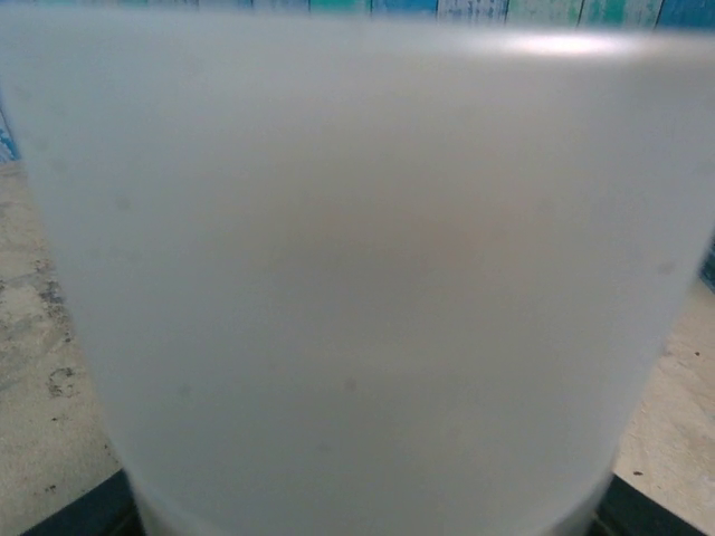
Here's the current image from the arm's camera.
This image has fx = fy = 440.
Operator: Check which of the spot at (66, 325) and the spot at (37, 395) is farther from the camera.
Robot: spot at (66, 325)
Operator: Work out how far the spot at (686, 400) is from the camera's viewpoint. (Unit: inches)
Robot: 8.1
Operator: What's the depth to the spot at (697, 365)? (Unit: inches)
Robot: 9.0
